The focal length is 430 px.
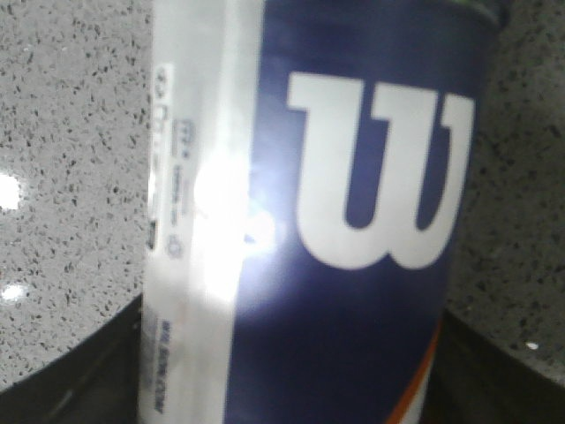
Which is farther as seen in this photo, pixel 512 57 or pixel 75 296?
pixel 75 296

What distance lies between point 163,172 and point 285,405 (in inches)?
1.69

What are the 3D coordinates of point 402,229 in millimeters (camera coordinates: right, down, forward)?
(20, 4, 71)

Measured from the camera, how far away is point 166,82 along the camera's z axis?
2.93 inches

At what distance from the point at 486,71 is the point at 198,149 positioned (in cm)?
5.2

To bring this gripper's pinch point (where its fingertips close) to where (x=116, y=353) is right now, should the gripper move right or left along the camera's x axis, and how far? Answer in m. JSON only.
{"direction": "left", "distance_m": 0.030}

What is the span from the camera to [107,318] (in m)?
0.171

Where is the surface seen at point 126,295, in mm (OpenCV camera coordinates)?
(-59, 36, 167)

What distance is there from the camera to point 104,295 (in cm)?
17.0

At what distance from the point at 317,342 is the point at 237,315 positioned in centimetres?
1.3

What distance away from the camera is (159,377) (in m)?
0.074

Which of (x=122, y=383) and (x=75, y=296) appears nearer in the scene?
(x=122, y=383)

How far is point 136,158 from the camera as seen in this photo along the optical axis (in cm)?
15.8

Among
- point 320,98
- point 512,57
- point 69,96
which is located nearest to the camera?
point 320,98

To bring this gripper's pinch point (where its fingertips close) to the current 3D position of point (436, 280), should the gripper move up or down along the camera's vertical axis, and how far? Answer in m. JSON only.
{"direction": "up", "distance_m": 0.018}

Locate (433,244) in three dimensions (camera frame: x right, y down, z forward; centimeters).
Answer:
(2.7, 0.7, 7.5)

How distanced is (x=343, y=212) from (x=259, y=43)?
0.092 feet

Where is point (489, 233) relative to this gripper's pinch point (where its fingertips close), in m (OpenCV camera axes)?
(0.061, -0.022, 0.017)

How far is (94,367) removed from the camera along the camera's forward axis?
6.7 cm

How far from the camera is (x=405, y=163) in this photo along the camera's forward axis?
68 millimetres

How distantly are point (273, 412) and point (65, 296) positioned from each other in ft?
0.444

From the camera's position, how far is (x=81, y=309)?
173mm

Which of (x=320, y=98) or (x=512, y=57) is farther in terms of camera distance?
(x=512, y=57)

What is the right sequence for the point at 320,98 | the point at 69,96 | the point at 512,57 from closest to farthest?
the point at 320,98 → the point at 512,57 → the point at 69,96

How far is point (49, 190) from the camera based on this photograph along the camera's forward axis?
169 millimetres

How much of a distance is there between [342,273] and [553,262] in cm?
9.5

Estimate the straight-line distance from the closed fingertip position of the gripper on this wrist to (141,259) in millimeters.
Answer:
73
